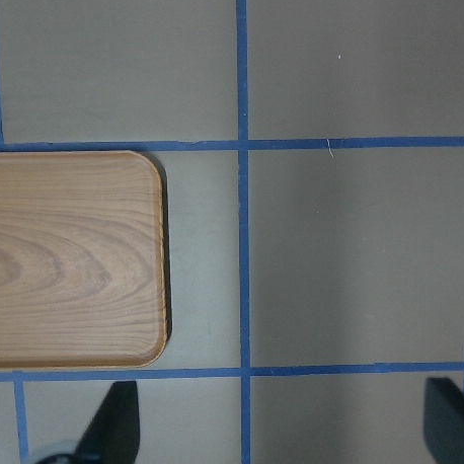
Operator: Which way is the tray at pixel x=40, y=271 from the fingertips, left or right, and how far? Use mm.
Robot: For the tray at pixel x=40, y=271: 221 millimetres to the left.
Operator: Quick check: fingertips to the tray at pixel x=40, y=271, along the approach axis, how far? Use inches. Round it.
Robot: Still 13 inches.
